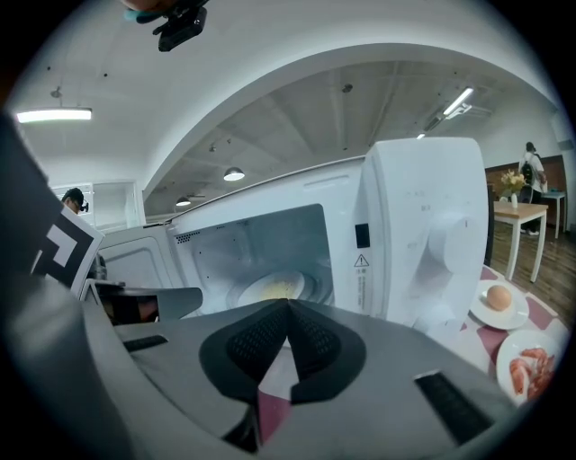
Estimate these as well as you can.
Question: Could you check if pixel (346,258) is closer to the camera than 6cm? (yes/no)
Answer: no

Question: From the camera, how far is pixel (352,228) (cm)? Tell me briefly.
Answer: It's 11.0cm away.

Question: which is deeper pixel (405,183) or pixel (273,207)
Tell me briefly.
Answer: Pixel (273,207) is more distant.

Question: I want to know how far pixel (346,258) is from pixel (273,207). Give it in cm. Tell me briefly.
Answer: About 8.4cm, straight-line.

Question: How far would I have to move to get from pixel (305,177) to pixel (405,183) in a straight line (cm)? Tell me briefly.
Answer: My estimate is 7.8cm.

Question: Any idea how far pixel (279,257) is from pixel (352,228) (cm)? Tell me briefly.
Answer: Straight line: 33.6cm.

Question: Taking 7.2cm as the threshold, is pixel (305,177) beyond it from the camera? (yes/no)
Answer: yes

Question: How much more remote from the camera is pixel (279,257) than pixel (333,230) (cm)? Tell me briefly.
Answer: Roughly 30.7cm.

